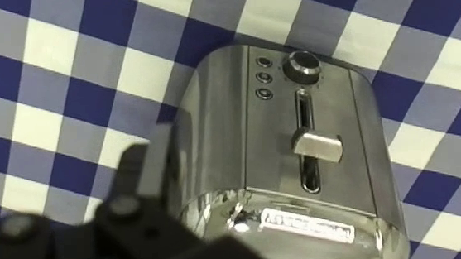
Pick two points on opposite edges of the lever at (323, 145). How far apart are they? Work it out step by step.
Actual size ~ 3.2 cm
Endpoints: (292, 139), (342, 150)
Size in the image = sqrt((342 - 292)**2 + (150 - 139)**2) = 51 px
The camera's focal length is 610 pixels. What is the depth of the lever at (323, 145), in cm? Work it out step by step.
Depth = focal length * actual size / size in the image = 610 * 3.2 / 51 = 38.3 cm
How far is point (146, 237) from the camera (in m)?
0.107
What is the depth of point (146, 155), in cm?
14.0
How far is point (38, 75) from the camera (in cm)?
51.7
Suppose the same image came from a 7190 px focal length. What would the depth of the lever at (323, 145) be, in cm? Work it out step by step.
Depth = focal length * actual size / size in the image = 7190 * 3.2 / 51 = 451.1 cm
